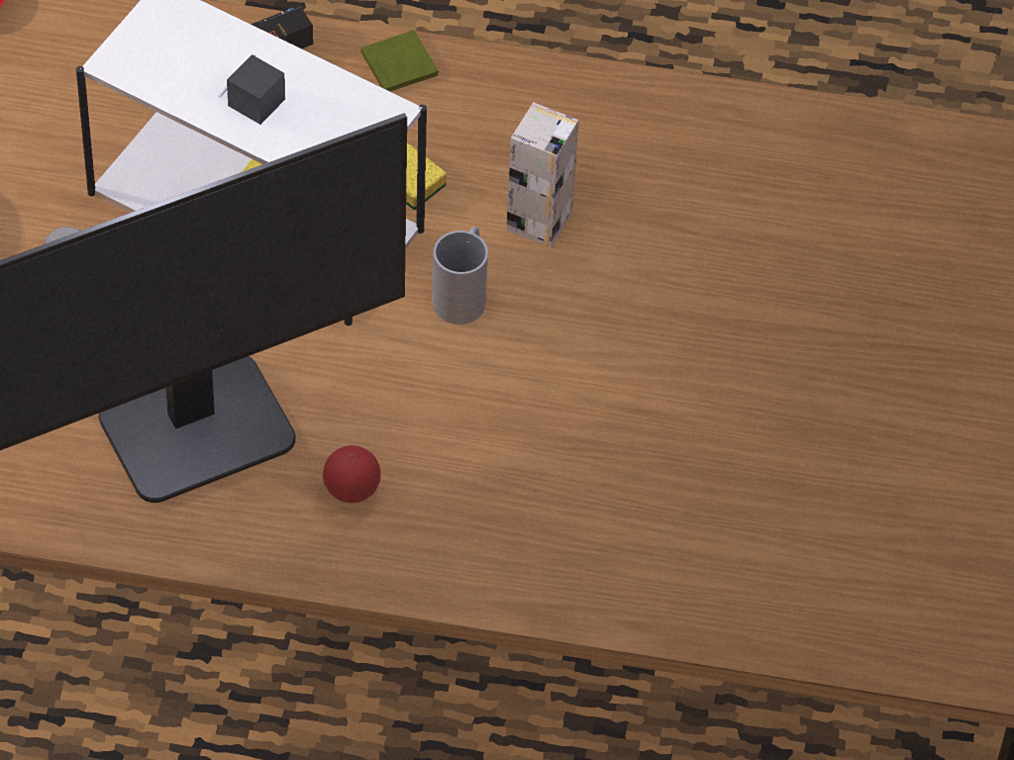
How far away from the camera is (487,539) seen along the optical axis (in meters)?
4.837

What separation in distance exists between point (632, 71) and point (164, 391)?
0.838 m

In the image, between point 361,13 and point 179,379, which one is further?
point 361,13

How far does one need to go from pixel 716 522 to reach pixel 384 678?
797 mm

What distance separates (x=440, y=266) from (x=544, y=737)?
825 millimetres

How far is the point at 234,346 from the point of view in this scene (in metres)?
4.810

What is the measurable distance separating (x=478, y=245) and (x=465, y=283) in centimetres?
6.0

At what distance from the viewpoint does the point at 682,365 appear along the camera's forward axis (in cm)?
500.5

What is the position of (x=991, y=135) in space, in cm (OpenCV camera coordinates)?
(66.8, -33.8, 524.8)

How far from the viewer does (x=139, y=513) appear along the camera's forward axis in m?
4.844

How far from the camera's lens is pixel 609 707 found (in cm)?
546.1

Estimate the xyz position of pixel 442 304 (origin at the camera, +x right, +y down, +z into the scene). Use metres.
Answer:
(-0.085, -0.100, 5.010)

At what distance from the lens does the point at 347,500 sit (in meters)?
4.831

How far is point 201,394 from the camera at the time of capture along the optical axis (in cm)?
487.5

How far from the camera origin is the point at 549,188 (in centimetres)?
501.1

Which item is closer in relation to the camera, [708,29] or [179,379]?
[179,379]
